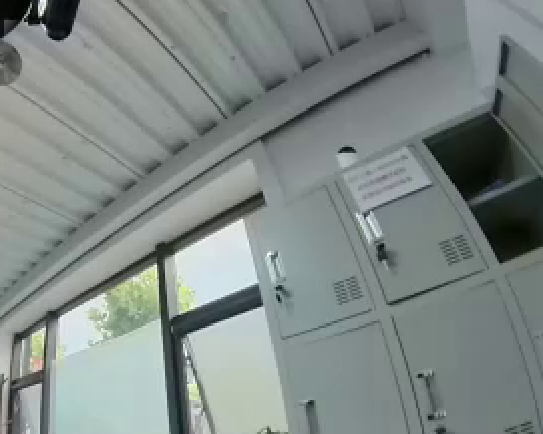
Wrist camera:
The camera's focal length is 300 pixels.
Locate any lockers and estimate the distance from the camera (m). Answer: (459, 372), 0.63 meters
